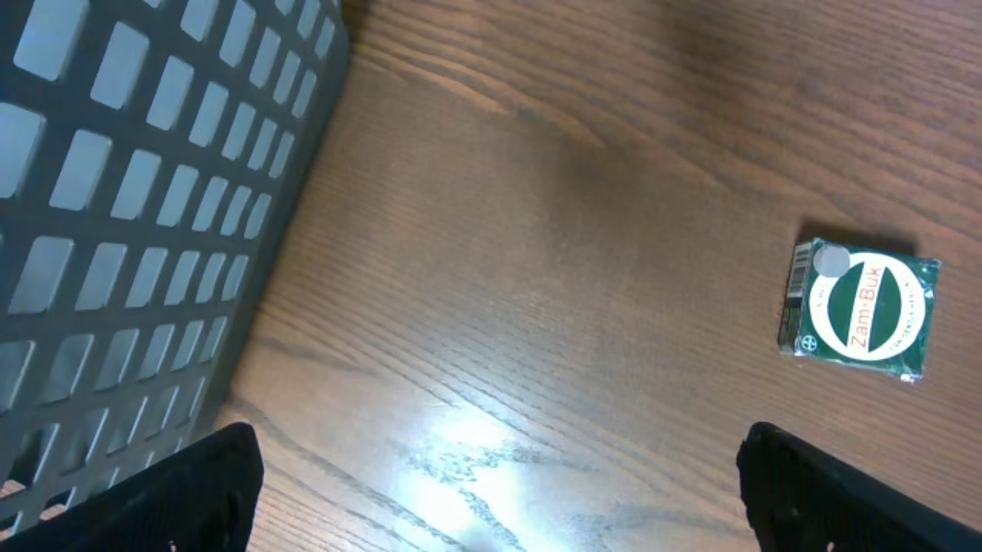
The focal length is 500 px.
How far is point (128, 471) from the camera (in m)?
0.239
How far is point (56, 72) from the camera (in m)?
0.137
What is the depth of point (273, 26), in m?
0.224
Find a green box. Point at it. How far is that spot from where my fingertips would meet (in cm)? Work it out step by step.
Where the fingertips would meet: pixel (489, 454), depth ≈ 9.5 cm
Green box: pixel (861, 290), depth ≈ 25.7 cm
Ahead = object depth − fingertip depth = 25.7 − 9.5 = 16.2 cm
Right of the fingertips ≈ 19.2 cm
Down from the fingertips ≈ -2.7 cm
Distance = √(ahead² + right² + down²) = √(16.2² + 19.2² + (-2.7)²) = 25.3 cm
